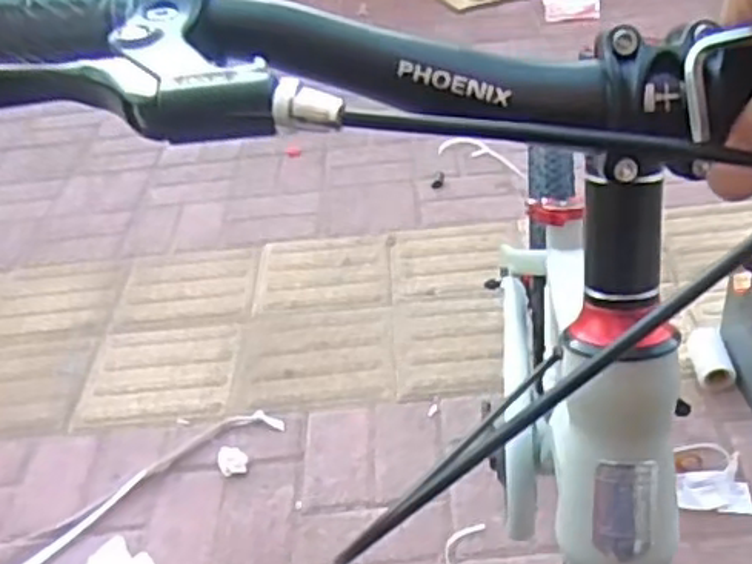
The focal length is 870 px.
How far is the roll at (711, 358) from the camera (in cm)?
131.0
